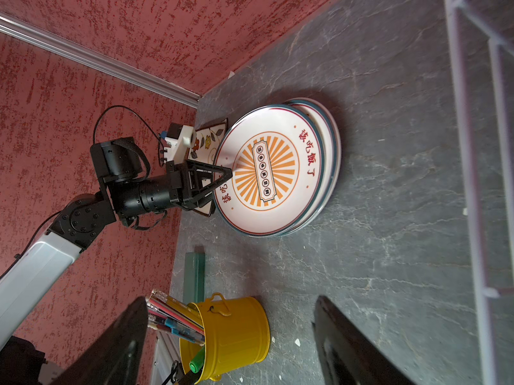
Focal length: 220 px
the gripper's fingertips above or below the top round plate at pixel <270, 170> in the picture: Below
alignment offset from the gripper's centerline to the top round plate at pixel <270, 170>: Right: 73mm; down: 48mm
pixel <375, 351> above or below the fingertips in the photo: Below
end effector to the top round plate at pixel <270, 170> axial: 264mm
